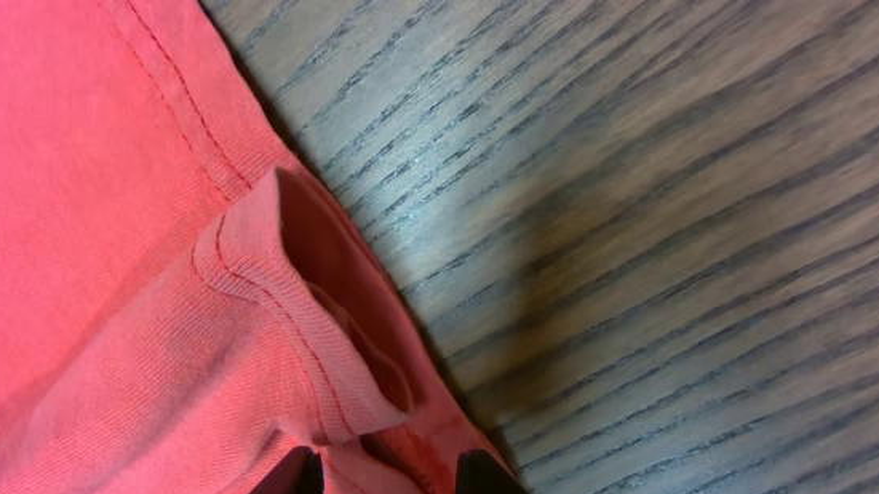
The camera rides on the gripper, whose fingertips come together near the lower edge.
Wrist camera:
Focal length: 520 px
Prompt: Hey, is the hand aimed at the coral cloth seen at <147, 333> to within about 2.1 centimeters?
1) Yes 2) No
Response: 2

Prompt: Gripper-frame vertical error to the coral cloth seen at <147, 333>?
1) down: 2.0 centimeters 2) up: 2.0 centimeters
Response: 2

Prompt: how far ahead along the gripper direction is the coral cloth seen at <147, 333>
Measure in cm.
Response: 1.6 centimeters

